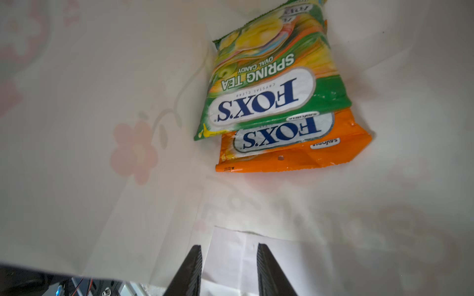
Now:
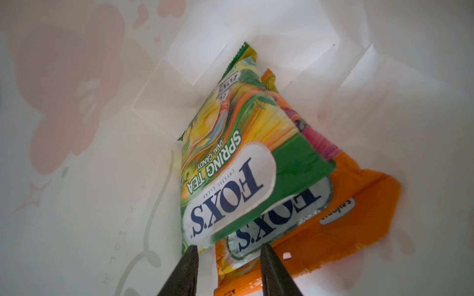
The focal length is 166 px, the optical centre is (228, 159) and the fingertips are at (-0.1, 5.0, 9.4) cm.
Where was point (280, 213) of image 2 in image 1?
[285, 133]
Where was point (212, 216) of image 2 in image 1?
[240, 112]
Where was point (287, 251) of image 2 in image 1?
[282, 156]
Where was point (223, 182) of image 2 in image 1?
[260, 90]
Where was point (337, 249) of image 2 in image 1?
[316, 162]
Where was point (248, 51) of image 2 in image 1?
out of view
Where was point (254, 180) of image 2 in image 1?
[292, 95]
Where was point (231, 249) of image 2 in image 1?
[236, 146]
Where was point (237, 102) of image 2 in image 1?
[301, 30]
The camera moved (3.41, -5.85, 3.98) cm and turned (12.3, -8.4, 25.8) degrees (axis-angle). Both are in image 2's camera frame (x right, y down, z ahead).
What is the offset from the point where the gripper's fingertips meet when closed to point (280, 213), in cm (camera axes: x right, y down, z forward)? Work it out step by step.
Same point in image 1: (285, 133)
Lens distortion: small
With the camera's turn undone = (285, 133) rotated by (-12.3, 8.4, -25.8) degrees = (301, 139)
Shift in y = 139 - 213 = -74 px
Pixels from centre = 139 - 159 = -20 px
Depth = (focal length * move down - pixels from centre * move ahead) / shift = (166 * (-5.85) - (-20) * 3.98) / (-74) = (-971.1 - (-79.6)) / (-74) = -891.5 / (-74) = 12.0 cm
Right of the camera ~ 3.8 cm
Down from the camera ~ 3.6 cm
Offset = (right, down, depth) - fingertips = (3.8, 3.6, 12.0) - (-0.1, 5.0, 9.4) = (3.9, -1.4, 2.6) cm
If I closed now, would that point be between the fingertips? no
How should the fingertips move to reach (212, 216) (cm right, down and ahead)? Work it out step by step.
Same point in image 1: (240, 112)
Lens distortion: small, but non-square pixels can throw off triangulation
Depth ~ 13.0 cm
Right of the camera ~ -1.2 cm
Down from the camera ~ 4.2 cm
Offset = (right, down, depth) - fingertips = (-1.2, 4.2, 13.0) - (-0.1, 5.0, 9.4) = (-1.1, -0.8, 3.6) cm
If I closed now, would that point be between the fingertips? no
